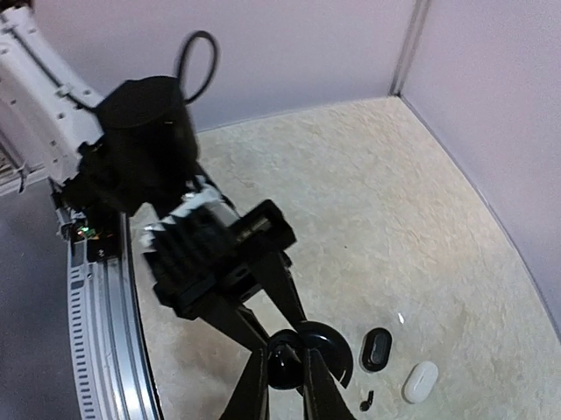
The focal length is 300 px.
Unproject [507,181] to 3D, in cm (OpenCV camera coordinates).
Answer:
(47.0, -5.7, 50.0)

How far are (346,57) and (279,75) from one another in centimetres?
17.6

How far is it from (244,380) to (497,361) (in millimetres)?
528

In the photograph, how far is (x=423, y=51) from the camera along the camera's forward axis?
620mm

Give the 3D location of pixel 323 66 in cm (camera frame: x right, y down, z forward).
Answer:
(10.1, -34.3, 65.7)

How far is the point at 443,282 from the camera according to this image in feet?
1.496

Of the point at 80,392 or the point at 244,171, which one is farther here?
the point at 244,171

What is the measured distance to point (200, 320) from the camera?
41.5 cm

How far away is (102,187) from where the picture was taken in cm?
23.8

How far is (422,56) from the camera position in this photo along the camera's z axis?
63.3 cm

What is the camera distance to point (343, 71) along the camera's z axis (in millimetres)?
685

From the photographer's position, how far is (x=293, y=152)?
0.605 meters

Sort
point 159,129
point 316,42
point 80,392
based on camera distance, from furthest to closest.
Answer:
point 316,42 > point 80,392 > point 159,129

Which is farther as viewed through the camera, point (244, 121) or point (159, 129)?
point (244, 121)

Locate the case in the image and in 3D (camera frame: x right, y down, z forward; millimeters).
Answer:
[285, 372], at (1, 54, 89)

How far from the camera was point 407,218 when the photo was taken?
0.527 m

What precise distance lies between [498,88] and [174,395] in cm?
77.9

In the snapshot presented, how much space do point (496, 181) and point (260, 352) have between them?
2.140 feet
